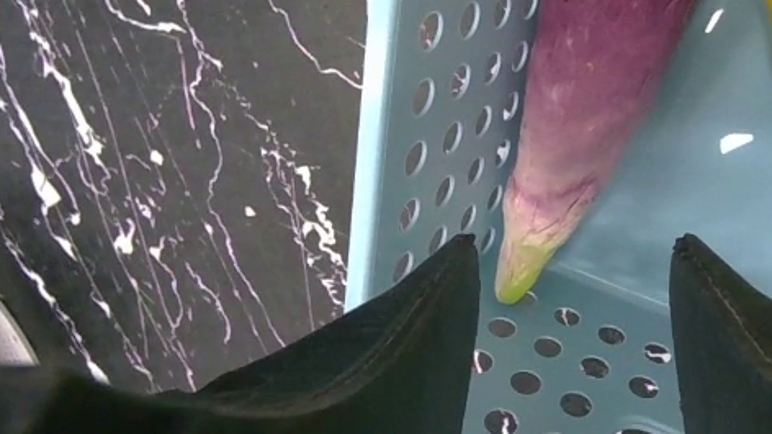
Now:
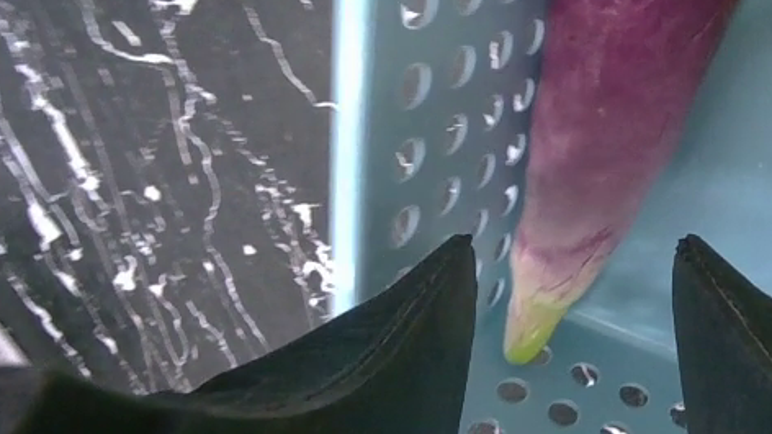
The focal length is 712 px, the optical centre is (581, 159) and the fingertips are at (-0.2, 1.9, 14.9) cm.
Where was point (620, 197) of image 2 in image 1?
[604, 145]
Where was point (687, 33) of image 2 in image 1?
out of view
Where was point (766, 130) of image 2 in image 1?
[733, 92]
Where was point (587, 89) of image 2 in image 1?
[578, 45]
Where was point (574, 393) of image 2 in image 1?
[558, 331]
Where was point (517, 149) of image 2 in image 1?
[512, 106]
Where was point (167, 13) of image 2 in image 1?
out of view
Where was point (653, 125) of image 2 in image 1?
[634, 79]
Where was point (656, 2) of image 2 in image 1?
out of view
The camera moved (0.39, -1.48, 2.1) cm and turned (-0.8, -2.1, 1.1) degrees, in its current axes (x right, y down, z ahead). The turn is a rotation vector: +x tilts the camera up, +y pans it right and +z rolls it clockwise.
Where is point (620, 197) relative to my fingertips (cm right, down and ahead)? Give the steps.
In image 1: (604, 145)
Lens distortion: small
With the camera's turn undone = (604, 145) rotated by (0.8, 2.1, -1.1) degrees = (630, 134)
Shift in y = 134 − 197 = -63 px
Pixels from centre = 134 − 159 = -25 px
Depth = (focal length × move down − pixels from centre × move ahead) / shift = (712 × (-1.48) − (-25) × 2.1) / (-63) = (-1053.76 − (-52.5)) / (-63) = -1001.26 / (-63) = 15.9 cm
Right of the camera = (x − centre x) × depth / focal length = (620 − 581) × 15.9 / 712 = 0.9 cm
Down from the camera = (y − centre y) × depth / focal length = (197 − 159) × 15.9 / 712 = 0.8 cm
From the fingertips = (right, down, depth) − fingertips = (0.9, 0.8, 15.9) − (-0.2, 1.9, 14.9) = (1.1, -1.1, 1.0) cm
Would closing now pinch that exact spot? maybe
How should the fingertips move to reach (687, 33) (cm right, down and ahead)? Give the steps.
In image 1: out of view, so can't triangulate
Estimated depth ≈ 14.1 cm
Right of the camera = (x − centre x) × depth / focal length = (687 − 581) × 14.1 / 712 = 2.1 cm
Down from the camera = (y − centre y) × depth / focal length = (33 − 159) × 14.1 / 712 = -2.5 cm
From the fingertips = (right, down, depth) − fingertips = (2.1, -2.5, 14.1) − (-0.2, 1.9, 14.9) = (2.3, -4.4, -0.8) cm
Would closing now pinch that exact spot? no
